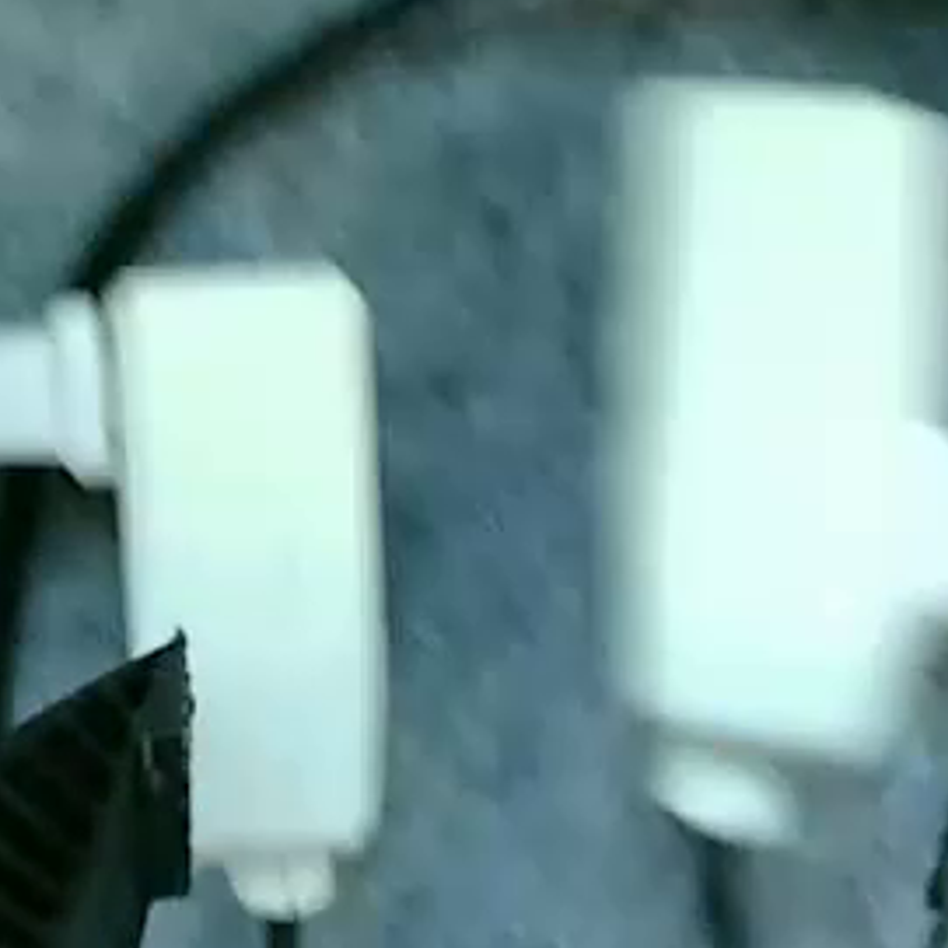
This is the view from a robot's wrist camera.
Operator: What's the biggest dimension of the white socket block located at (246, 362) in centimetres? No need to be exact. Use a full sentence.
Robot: The actual length of the white socket block located at (246, 362) is close to 6 cm.
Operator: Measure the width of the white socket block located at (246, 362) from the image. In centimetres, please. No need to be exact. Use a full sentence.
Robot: The width of the white socket block located at (246, 362) is 2 cm.
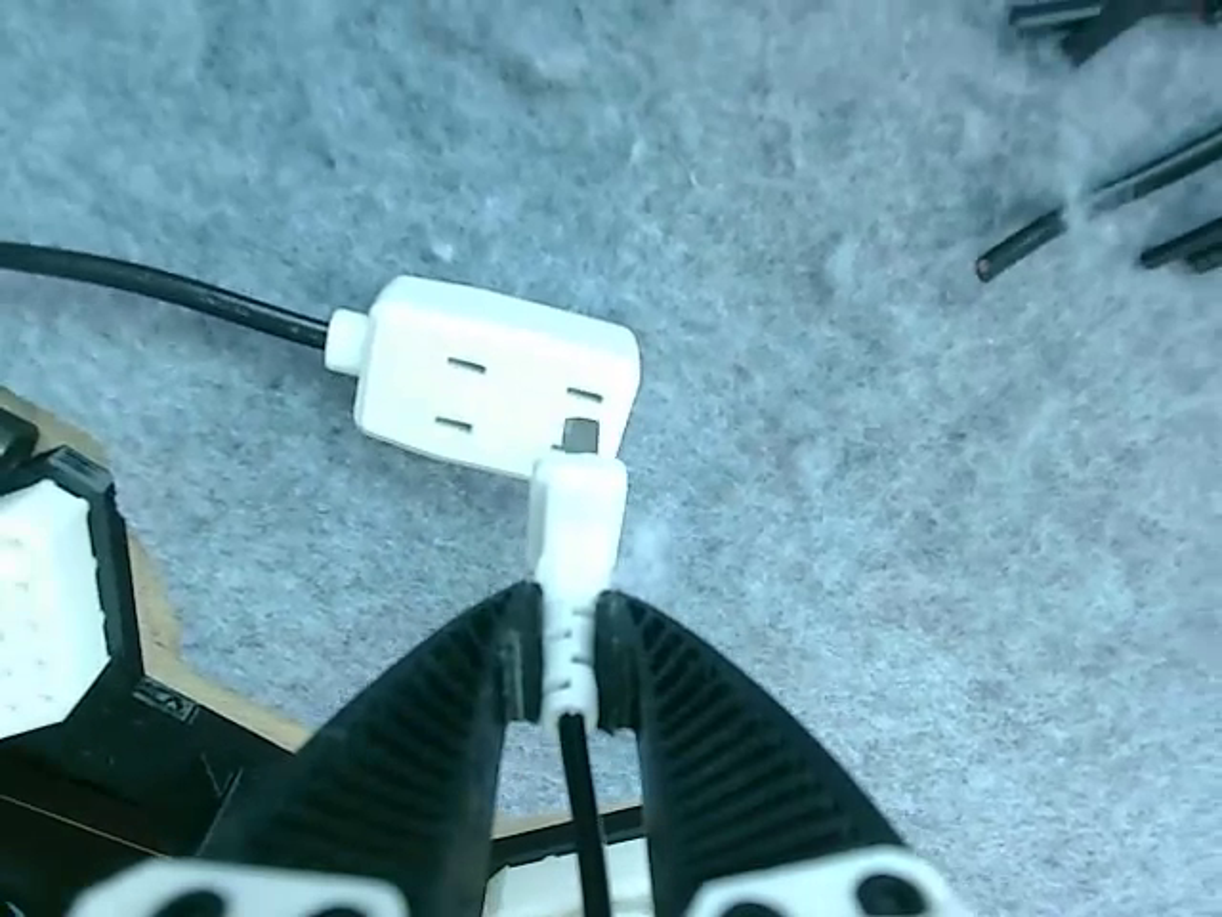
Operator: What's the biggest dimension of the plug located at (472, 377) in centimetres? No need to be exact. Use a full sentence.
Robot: The actual length of the plug located at (472, 377) is close to 6 cm.
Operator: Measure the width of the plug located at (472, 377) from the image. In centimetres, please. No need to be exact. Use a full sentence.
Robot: The width of the plug located at (472, 377) is 3 cm.
